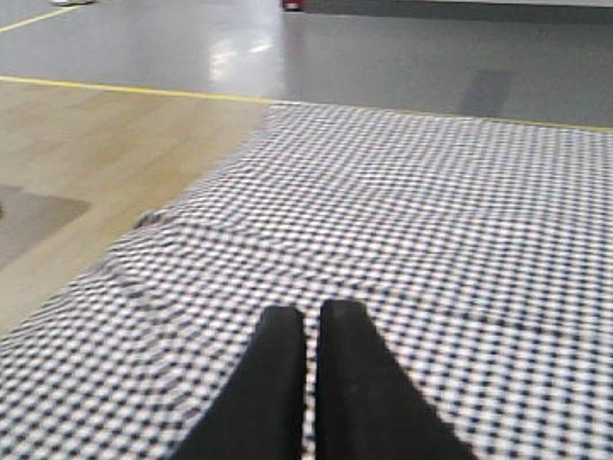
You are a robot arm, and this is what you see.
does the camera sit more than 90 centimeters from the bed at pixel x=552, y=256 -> Yes
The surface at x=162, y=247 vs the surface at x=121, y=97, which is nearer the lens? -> surface at x=162, y=247
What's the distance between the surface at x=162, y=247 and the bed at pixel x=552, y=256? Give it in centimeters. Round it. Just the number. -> 54
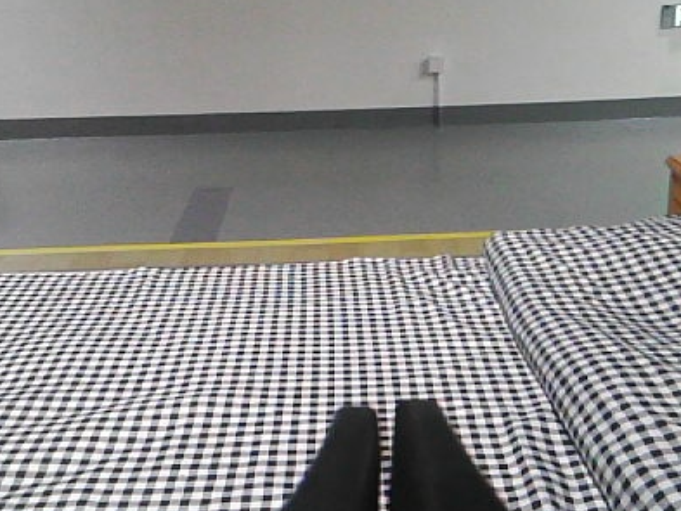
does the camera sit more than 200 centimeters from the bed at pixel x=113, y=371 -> No
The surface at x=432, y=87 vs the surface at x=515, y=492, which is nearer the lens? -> surface at x=515, y=492
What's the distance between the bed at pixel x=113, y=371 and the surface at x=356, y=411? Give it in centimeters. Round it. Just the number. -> 111
